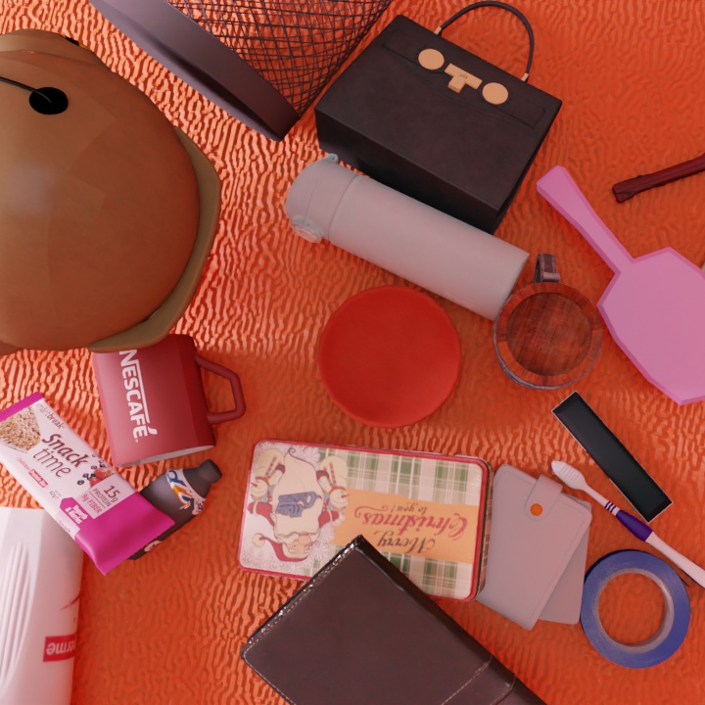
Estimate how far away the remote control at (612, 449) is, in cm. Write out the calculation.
Edges: (563, 400), (660, 513)
Physical size across the view ~ 12.6 cm
Size in the image = sqrt((660 - 563)**2 + (513 - 400)**2) = 149 px
Focal length ~ 900 px
Distance = focal length * physical size / size in the image = 900 * 12.6 / 149 = 76.1 cm
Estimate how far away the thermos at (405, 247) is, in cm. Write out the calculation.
Edges: (292, 183), (511, 293)
Physical size across the view ~ 21.0 cm
Size in the image = sqrt((511 - 292)**2 + (293 - 183)**2) = 245 px
Distance = focal length * physical size / size in the image = 900 * 21.0 / 245 = 77.1 cm
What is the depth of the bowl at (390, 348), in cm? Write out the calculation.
Edges: (317, 356), (461, 356)
Physical size across the view ~ 12.5 cm
Size in the image = 461 - 317 = 144 px
Distance = focal length * physical size / size in the image = 900 * 12.5 / 144 = 78.1 cm
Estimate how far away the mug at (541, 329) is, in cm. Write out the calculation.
Edges: (547, 254), (547, 389)
Physical size across the view ~ 11.0 cm
Size in the image = 389 - 254 = 135 px
Distance = focal length * physical size / size in the image = 900 * 11.0 / 135 = 73.3 cm
